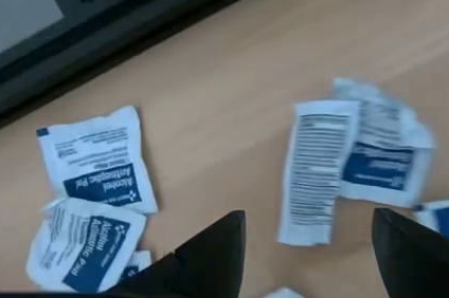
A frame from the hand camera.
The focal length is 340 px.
Give the straight-line distance between the white packet @ 97,172 and the tool tip.
A) 0.107m
B) 0.210m
C) 0.028m
D) 0.054m
Answer: A) 0.107m
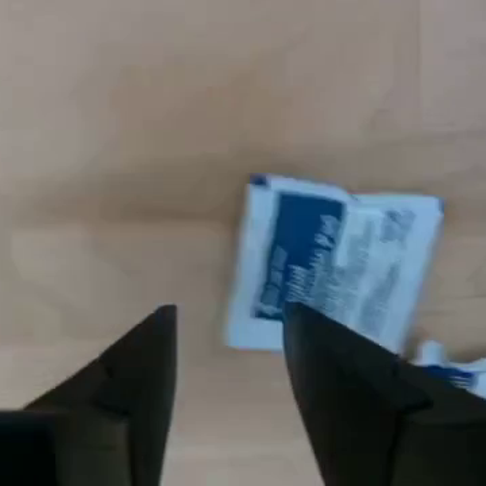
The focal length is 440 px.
Give the straight-line distance between the white wipe packet @ 336,247 and the tool tip.
A) 0.311m
B) 0.148m
C) 0.070m
D) 0.033m
Answer: D) 0.033m
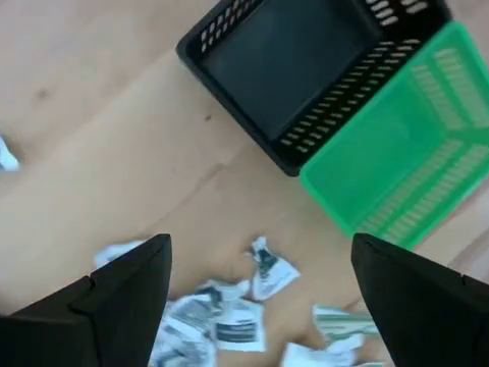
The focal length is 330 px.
Give the straight-line distance between the green basket @ 416,151 and the tool tip.
A) 0.246m
B) 0.352m
Answer: A) 0.246m
